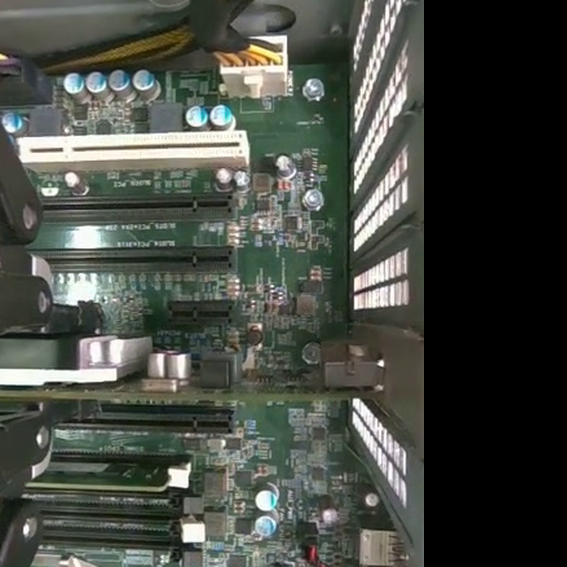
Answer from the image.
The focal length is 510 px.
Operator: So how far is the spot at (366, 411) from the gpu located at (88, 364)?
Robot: around 0.082 m
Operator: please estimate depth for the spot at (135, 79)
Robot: around 0.201 m
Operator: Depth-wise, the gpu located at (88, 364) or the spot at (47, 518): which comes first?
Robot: the gpu located at (88, 364)
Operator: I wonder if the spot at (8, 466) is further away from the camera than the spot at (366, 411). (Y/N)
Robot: N
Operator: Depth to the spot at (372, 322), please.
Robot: around 0.138 m
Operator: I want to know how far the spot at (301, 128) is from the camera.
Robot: around 0.198 m
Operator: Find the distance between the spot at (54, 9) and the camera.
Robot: around 0.185 m
